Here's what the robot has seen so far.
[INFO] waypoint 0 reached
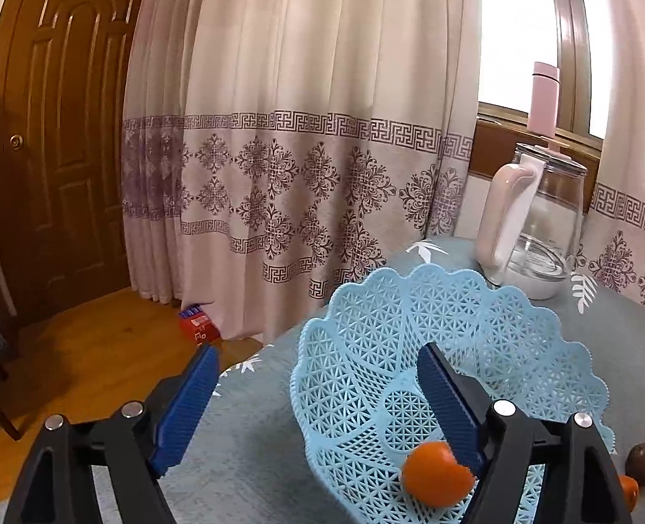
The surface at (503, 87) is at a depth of 0.563 metres.
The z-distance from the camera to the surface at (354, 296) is 0.205 metres.
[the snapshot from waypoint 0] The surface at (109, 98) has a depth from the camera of 1.057 metres.
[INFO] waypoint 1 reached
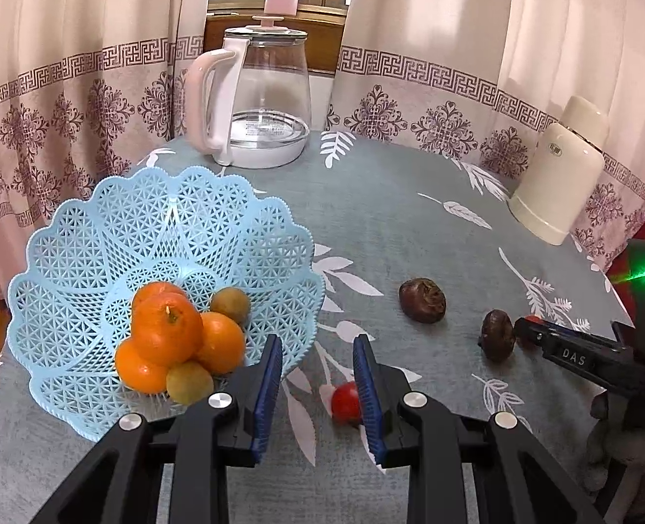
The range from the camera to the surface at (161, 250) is 0.234 metres.
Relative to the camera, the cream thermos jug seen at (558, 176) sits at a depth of 0.347 metres.
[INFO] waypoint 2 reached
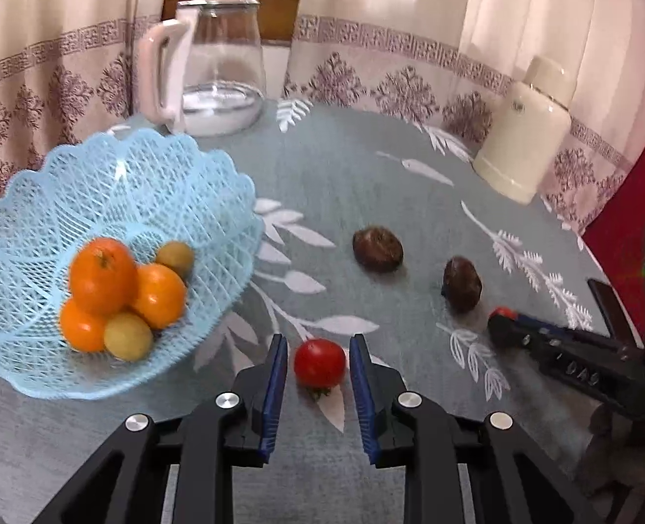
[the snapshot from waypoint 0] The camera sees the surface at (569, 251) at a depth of 0.349 metres.
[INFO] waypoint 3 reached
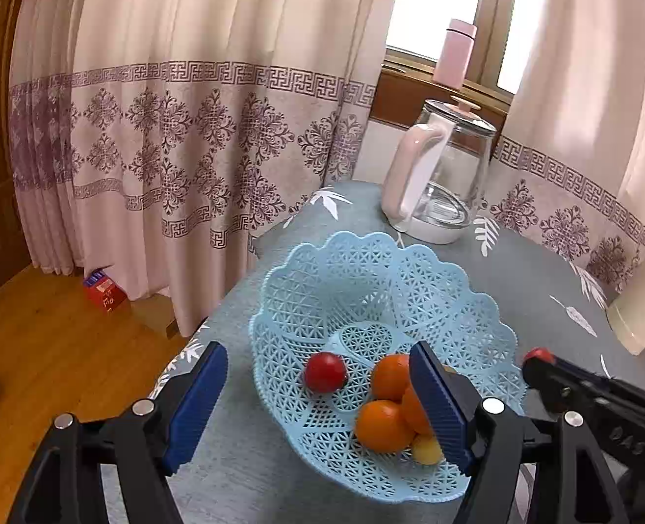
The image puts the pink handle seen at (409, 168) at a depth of 0.331 metres.
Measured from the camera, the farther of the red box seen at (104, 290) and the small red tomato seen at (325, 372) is the red box.
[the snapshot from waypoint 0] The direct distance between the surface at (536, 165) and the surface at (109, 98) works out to 1.672 metres.
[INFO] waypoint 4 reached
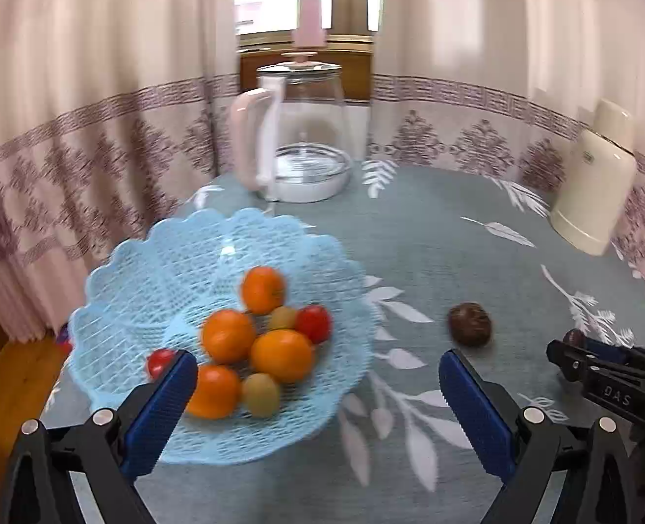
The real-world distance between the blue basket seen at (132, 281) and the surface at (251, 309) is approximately 0.107 metres.
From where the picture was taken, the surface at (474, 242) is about 0.346 metres away.
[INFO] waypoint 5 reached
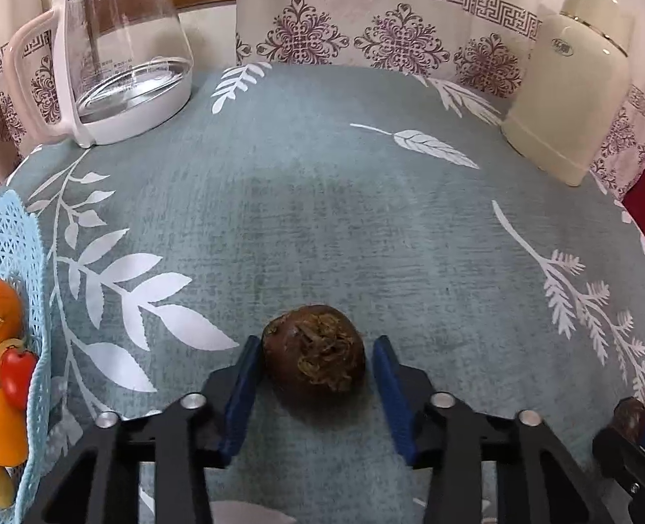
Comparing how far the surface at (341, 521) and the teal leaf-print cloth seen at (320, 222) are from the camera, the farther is the teal leaf-print cloth seen at (320, 222).
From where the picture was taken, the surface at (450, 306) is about 0.145 metres away.
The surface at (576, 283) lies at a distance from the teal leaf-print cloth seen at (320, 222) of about 0.187 metres.
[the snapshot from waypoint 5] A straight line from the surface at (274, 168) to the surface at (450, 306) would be 0.141 metres long.
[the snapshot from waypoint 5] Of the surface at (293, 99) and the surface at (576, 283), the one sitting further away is the surface at (293, 99).
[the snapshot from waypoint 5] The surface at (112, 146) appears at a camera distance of 0.222 metres.
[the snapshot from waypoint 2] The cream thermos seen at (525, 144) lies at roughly 0.362 metres from the camera.
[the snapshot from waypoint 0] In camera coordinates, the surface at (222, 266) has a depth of 1.094 metres.
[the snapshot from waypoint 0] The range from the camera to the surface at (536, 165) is 0.281 metres.
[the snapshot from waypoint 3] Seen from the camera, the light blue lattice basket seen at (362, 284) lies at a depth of 0.271 metres.
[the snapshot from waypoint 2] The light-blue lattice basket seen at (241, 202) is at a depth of 0.196 metres.
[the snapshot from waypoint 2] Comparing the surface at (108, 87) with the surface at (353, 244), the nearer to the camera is the surface at (353, 244).
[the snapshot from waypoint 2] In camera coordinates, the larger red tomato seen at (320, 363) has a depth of 0.149 metres.
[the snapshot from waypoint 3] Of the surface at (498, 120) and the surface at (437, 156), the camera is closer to the surface at (437, 156).
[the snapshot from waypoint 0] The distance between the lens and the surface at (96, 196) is 1.198 metres.
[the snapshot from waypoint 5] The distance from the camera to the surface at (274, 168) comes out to 0.198 metres.
